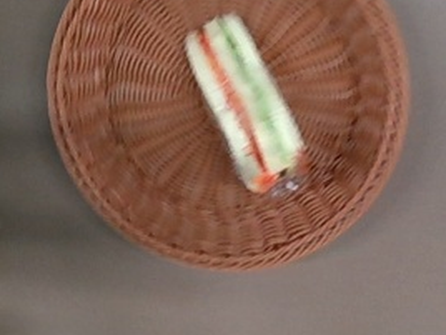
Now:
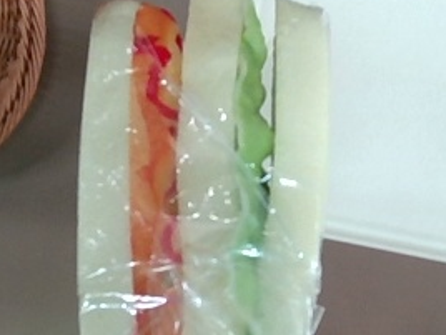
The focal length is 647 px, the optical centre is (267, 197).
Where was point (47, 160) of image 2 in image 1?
[365, 232]
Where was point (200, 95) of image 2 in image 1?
out of view
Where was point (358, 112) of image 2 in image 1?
out of view
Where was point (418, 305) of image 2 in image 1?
out of view
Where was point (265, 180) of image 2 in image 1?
out of view
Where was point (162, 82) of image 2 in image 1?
out of view
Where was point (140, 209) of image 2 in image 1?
out of view
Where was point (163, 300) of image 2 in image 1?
out of view
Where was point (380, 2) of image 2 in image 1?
out of view
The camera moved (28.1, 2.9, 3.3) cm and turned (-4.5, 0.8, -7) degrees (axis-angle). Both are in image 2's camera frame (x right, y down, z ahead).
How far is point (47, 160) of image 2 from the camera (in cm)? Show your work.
In image 1: (365, 232)
Lens distortion: small
Without the rotation = (365, 232) rotated by (4.5, -0.8, 7) degrees = (354, 192)
Shift in x = 354 − 47 = 307 px
Pixels from centre = 354 − 267 = 87 px
Depth = (focal length × move right − pixels from centre × move ahead) ÷ shift = (647 × 28.1 − 87 × 3.3) ÷ 307 = (18180.7 − 287.1) ÷ 307 = 17893.6 ÷ 307 = 58.3 cm
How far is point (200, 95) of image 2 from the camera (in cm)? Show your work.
In image 1: out of view, so can't triangulate
Depth ≈ 14.2 cm
